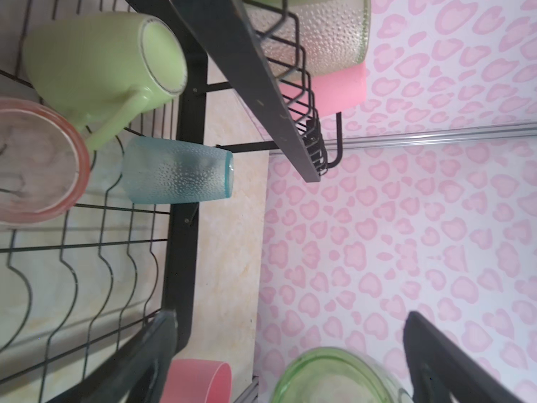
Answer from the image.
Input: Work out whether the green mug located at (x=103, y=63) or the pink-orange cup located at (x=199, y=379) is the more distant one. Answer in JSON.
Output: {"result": "pink-orange cup"}
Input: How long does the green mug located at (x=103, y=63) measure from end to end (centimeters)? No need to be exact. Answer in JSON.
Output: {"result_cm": 12}
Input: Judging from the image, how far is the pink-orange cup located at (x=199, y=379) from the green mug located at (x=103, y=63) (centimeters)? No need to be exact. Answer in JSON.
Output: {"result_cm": 35}
